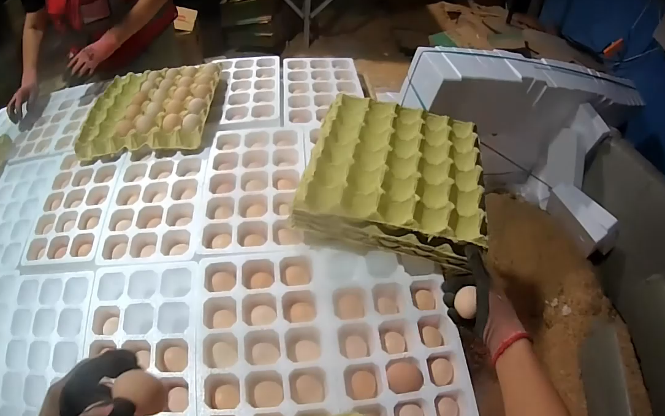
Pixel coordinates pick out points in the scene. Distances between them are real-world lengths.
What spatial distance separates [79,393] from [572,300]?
5.007 ft

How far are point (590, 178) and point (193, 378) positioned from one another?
1.679 meters

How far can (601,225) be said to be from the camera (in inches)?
47.15

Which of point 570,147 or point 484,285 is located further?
point 570,147

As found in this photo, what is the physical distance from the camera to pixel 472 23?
8.352 feet

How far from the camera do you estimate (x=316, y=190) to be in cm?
54.1

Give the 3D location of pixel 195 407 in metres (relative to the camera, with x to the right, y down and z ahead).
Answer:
(-0.173, 0.243, 0.399)

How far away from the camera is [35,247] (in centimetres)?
53.6

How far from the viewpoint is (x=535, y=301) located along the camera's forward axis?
3.987ft

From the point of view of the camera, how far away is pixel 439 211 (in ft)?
1.686

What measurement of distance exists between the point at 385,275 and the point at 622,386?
0.976m

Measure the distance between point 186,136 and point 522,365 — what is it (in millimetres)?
668

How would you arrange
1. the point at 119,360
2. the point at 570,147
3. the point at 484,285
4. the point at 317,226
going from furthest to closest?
the point at 570,147 > the point at 317,226 > the point at 484,285 > the point at 119,360

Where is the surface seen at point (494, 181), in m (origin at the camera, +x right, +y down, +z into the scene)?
(0.764, -0.137, 1.664)

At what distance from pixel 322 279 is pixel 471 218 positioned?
0.231 m

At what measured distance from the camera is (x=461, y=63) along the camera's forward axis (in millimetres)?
1087

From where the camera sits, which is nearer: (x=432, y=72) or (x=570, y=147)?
(x=432, y=72)

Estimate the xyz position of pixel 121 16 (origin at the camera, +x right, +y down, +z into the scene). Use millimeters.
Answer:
(-577, -542, 821)

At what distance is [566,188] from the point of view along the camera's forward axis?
52.67 inches

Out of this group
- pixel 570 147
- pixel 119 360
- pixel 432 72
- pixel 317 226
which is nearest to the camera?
pixel 119 360

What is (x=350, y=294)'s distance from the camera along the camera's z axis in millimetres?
523

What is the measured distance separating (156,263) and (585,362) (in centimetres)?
138.8
